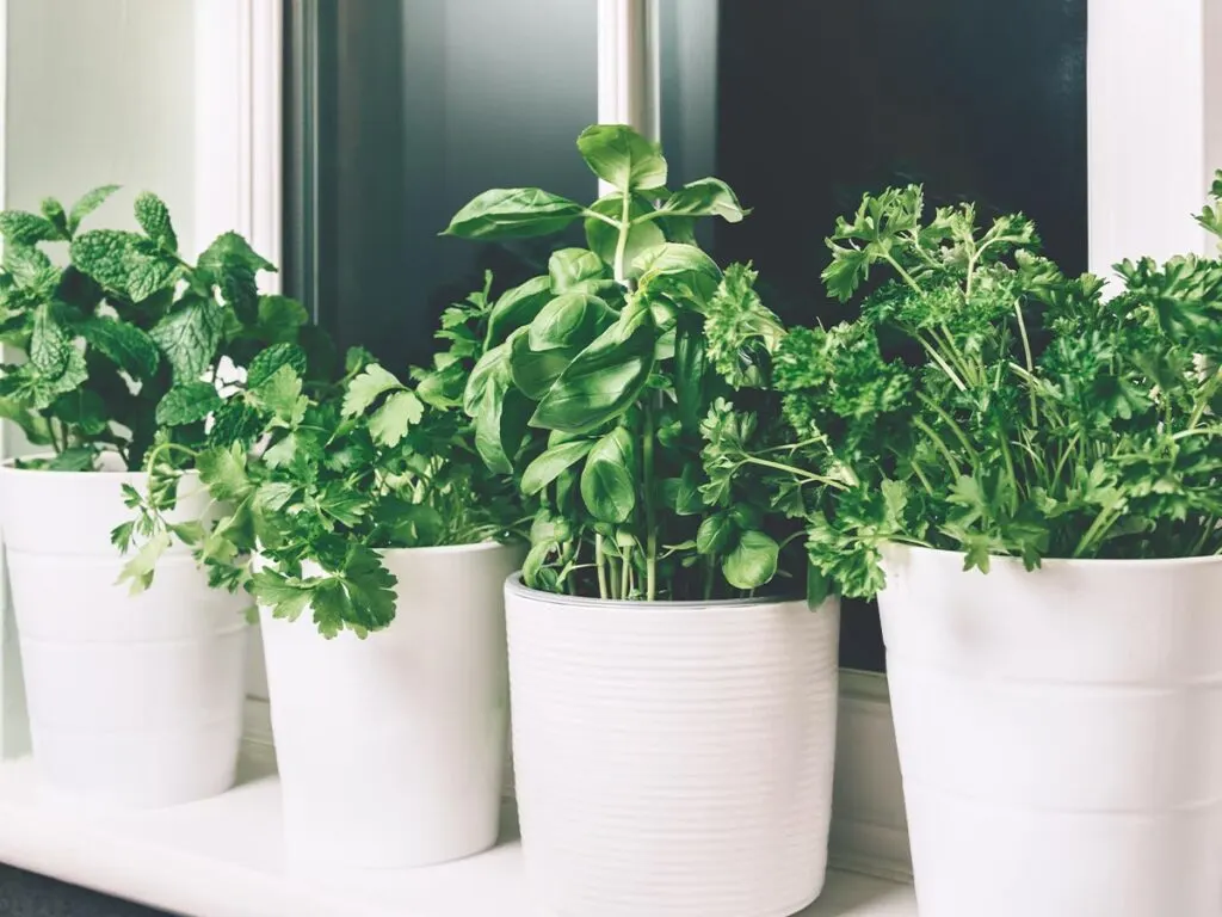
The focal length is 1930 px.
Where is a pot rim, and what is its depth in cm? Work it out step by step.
Position in the image: (642, 607)
Edges: (505, 590), (832, 599)
Size in the image = √((832 − 505)² + (599 − 590)²) = 327 px
Actual size ≈ 11.8 cm
Depth = focal length × actual size ÷ size in the image = 1930 × 11.8 ÷ 327 = 69.6 cm
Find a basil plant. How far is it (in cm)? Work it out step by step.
Position in the image: (629, 389)
Edges: (578, 140), (677, 598)
Size in the image = √((677 − 578)² + (598 − 140)²) = 469 px
Actual size ≈ 17.0 cm
Depth = focal length × actual size ÷ size in the image = 1930 × 17.0 ÷ 469 = 70.0 cm
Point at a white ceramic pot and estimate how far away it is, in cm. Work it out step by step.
Position in the image: (397, 719)
Edges: (341, 866), (461, 546)
Size in the image = √((461 − 341)² + (866 − 546)²) = 342 px
Actual size ≈ 13.7 cm
Depth = focal length × actual size ÷ size in the image = 1930 × 13.7 ÷ 342 = 77.3 cm
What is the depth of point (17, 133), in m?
0.955
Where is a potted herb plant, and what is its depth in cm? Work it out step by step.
Position in the image: (359, 571)
Edges: (350, 351), (403, 865)
Size in the image = √((403 − 350)² + (865 − 351)²) = 517 px
Actual size ≈ 20.6 cm
Depth = focal length × actual size ÷ size in the image = 1930 × 20.6 ÷ 517 = 76.9 cm
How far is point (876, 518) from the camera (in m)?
0.639
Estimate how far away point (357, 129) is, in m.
0.980
